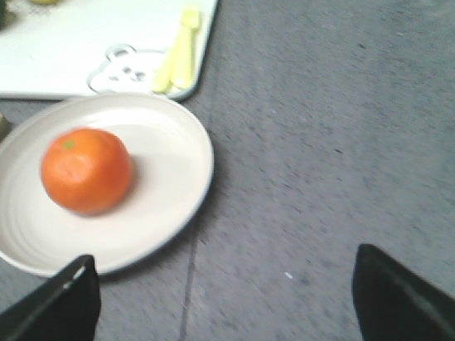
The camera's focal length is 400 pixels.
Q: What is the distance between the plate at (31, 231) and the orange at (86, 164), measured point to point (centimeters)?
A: 7.9 cm
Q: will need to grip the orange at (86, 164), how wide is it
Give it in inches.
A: 2.7 in
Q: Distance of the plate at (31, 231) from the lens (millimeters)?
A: 335 mm
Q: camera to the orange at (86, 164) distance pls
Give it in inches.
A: 12.3 in
